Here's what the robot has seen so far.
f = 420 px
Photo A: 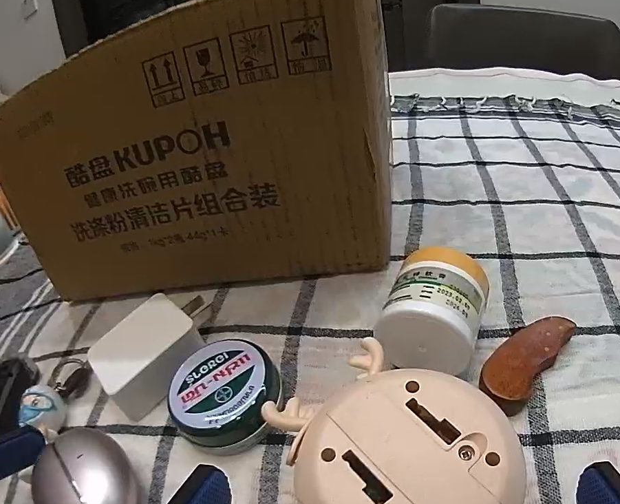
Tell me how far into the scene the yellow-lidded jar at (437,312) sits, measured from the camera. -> 141 millimeters
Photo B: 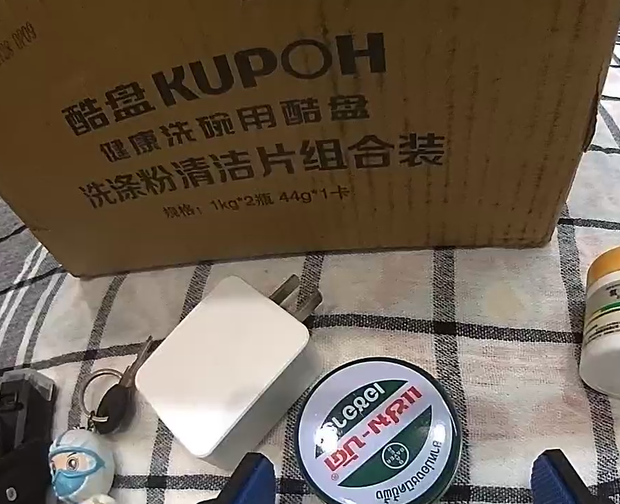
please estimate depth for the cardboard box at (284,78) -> 107 millimeters
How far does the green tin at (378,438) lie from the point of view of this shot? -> 106 millimeters
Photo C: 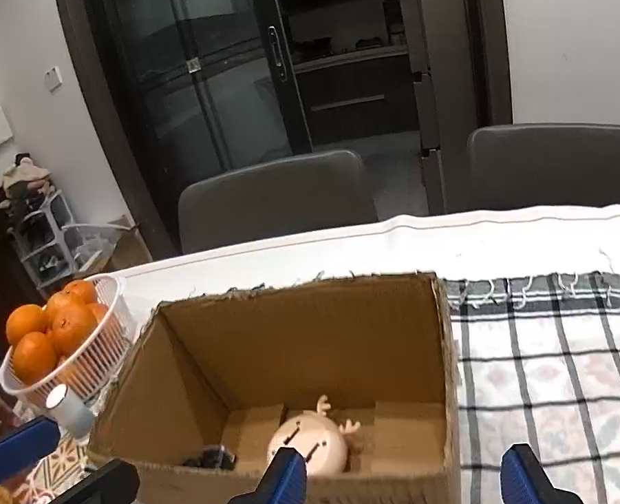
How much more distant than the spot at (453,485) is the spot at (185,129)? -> 1494 millimeters
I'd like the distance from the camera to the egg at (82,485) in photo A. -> 126 millimeters
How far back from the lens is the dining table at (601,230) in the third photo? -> 506 millimeters
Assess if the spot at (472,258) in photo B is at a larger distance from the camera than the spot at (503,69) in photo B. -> Yep
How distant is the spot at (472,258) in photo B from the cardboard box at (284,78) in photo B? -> 99 millimeters
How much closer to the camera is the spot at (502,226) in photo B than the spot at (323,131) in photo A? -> 26 millimeters
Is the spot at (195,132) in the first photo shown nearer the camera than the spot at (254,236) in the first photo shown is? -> Yep
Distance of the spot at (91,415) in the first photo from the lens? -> 188 millimeters
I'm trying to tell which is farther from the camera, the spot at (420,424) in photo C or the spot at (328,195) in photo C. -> The spot at (328,195) in photo C
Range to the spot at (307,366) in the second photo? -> 133 millimeters
